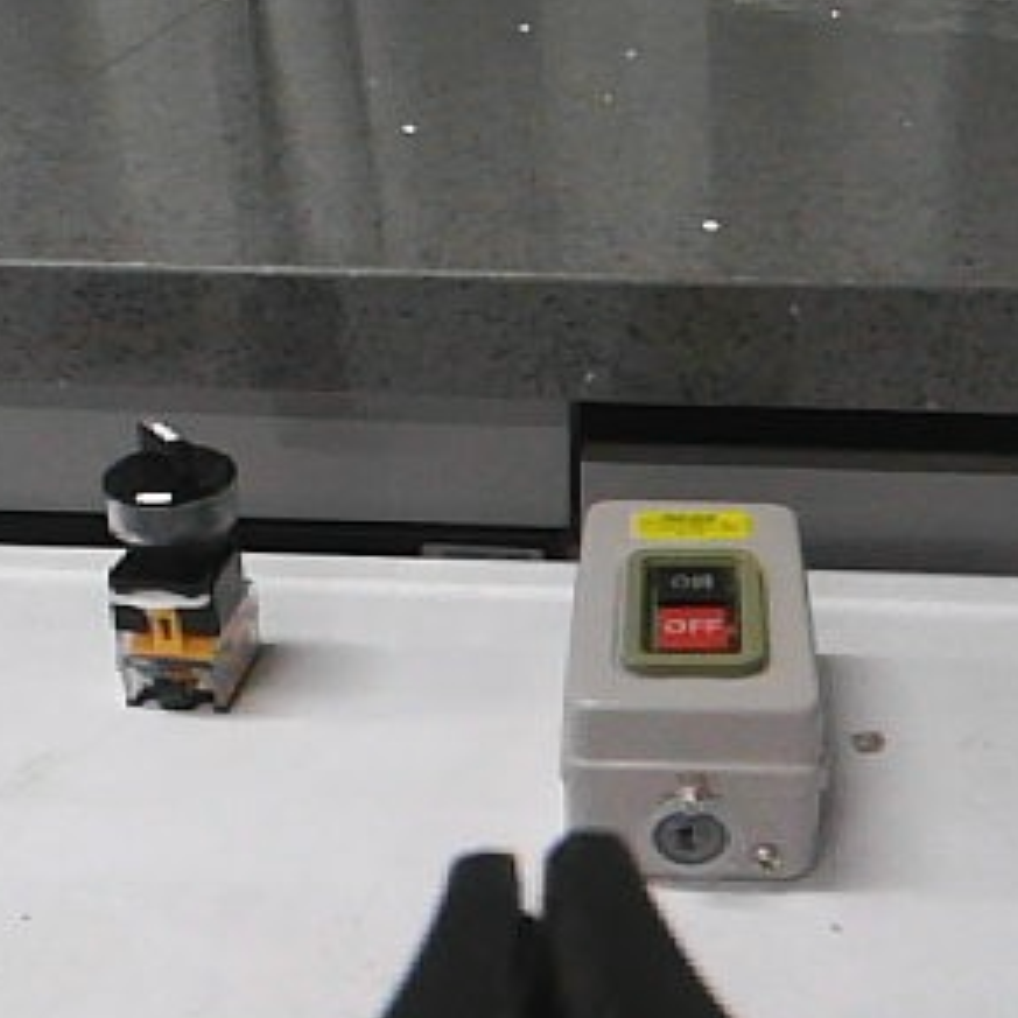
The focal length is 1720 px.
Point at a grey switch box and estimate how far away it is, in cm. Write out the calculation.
Location: (694, 753)
Edge pixels: (564, 690), (820, 690)
Apparent span = 820 - 564 = 256 px
Actual span ~ 5.6 cm
Distance from the camera = focal length * actual span / apparent span = 1720 * 5.6 / 256 = 37.6 cm
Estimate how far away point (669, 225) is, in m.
0.530
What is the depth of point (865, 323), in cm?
48.3
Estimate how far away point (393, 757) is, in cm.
44.6
